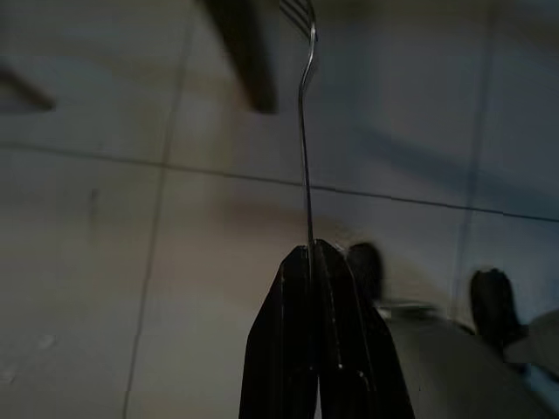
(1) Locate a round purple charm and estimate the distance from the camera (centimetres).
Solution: I can't spot any round purple charm.
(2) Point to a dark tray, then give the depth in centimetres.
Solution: I can't answer that: there isn't a dark tray in the photo.
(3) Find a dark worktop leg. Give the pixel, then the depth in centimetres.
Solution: column 249, row 51, 45.9 cm
